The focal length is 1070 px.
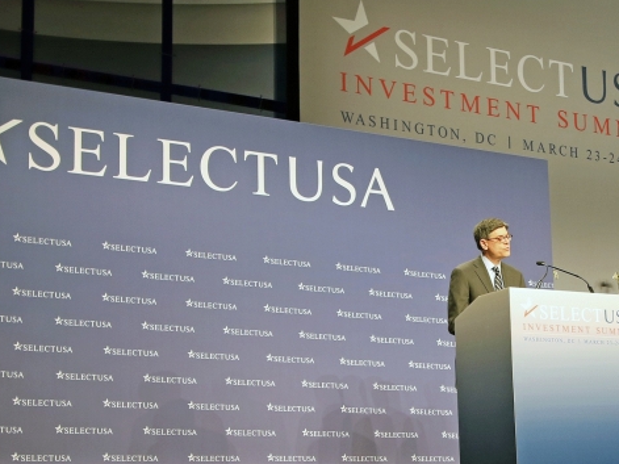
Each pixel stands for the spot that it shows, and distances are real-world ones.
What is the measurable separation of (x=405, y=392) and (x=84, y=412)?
204 cm

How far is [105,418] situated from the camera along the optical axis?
5.59 metres

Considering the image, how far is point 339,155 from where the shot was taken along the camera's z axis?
6668mm

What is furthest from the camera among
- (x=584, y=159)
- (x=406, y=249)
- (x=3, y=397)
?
(x=584, y=159)

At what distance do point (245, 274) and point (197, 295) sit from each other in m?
0.33

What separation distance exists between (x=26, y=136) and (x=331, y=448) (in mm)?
2485

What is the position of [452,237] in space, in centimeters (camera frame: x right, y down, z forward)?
(93, 3, 695)

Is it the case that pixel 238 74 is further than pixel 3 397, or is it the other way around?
pixel 238 74

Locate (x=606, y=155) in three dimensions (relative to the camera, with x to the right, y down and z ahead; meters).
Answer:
(2.35, -0.60, 8.50)

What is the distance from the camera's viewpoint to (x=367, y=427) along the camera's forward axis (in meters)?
6.40

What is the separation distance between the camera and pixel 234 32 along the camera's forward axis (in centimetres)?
735

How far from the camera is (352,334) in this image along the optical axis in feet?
21.2

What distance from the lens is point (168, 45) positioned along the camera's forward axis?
7131mm

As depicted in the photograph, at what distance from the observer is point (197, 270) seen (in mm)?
6047

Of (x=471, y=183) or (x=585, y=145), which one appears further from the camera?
(x=585, y=145)

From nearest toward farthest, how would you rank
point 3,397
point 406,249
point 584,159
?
point 3,397 → point 406,249 → point 584,159

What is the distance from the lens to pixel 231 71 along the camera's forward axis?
7.30m

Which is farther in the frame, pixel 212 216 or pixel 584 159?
pixel 584 159

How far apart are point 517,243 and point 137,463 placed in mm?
2979

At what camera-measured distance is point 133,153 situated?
6.00 m

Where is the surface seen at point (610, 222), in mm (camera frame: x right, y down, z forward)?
(2350, -72, 8384)

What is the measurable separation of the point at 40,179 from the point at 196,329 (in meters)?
1.19

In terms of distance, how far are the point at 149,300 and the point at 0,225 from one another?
90cm
